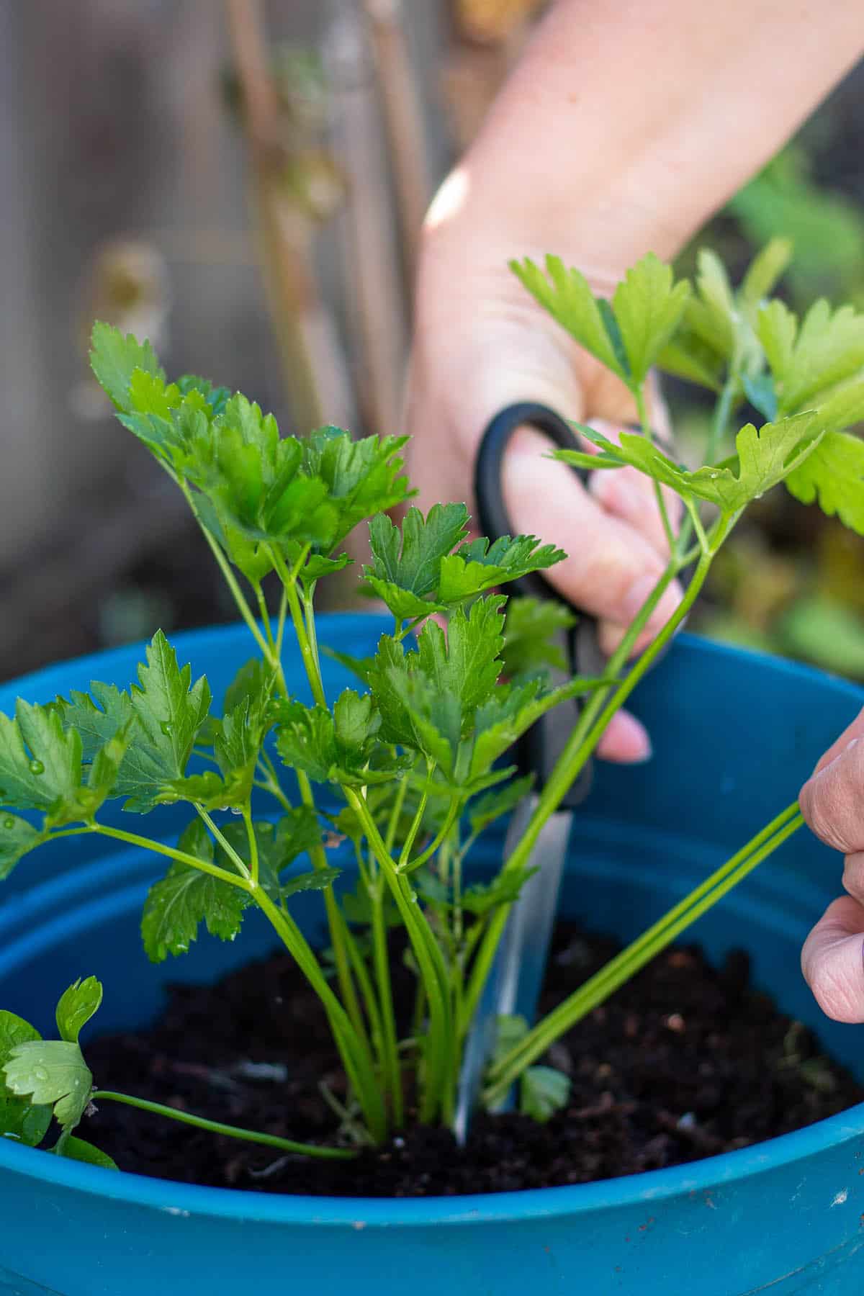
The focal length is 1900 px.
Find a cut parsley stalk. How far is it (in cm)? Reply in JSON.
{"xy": [223, 1127], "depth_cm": 45.2}
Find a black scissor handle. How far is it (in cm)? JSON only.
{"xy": [536, 587], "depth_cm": 54.9}
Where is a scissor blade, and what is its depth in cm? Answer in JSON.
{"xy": [515, 952], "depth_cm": 55.1}
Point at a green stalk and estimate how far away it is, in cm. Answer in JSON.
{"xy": [309, 803], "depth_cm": 47.0}
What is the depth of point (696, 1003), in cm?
60.7
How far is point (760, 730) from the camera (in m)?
0.606
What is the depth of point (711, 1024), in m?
0.603
